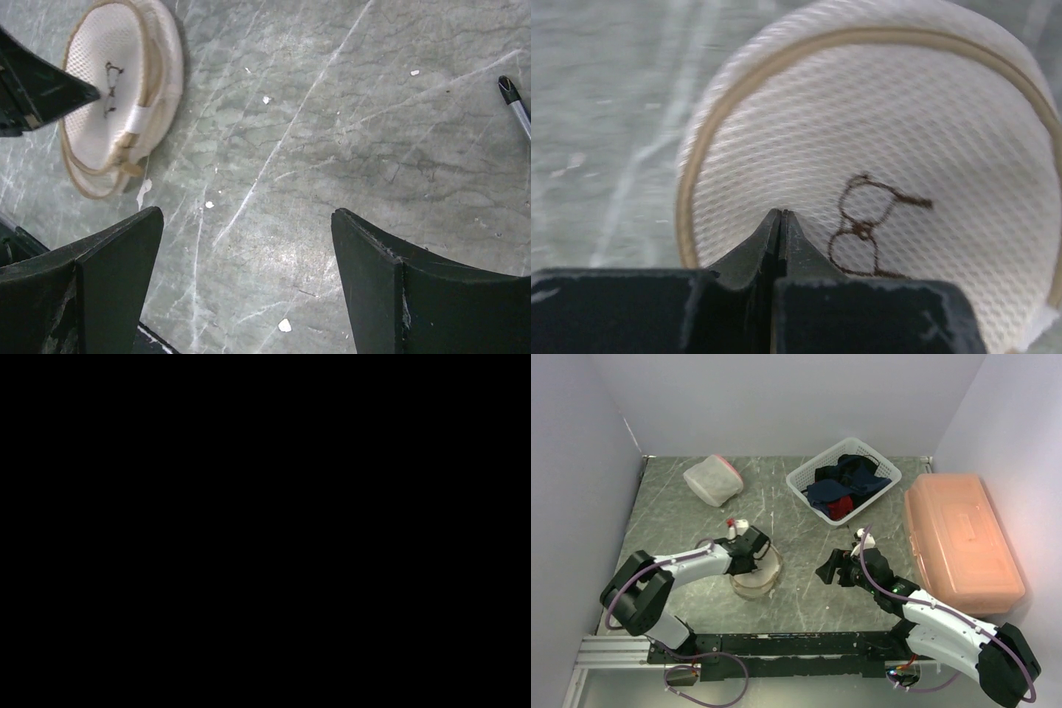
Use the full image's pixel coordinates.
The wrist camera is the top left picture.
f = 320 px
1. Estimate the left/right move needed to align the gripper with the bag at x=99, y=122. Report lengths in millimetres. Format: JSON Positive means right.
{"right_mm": -153}
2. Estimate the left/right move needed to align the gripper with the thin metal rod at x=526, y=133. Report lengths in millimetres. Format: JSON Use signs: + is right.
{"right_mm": 132}
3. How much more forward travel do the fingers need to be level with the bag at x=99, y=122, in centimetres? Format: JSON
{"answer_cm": 16.1}
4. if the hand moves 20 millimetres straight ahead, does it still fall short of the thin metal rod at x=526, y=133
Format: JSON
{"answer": true}
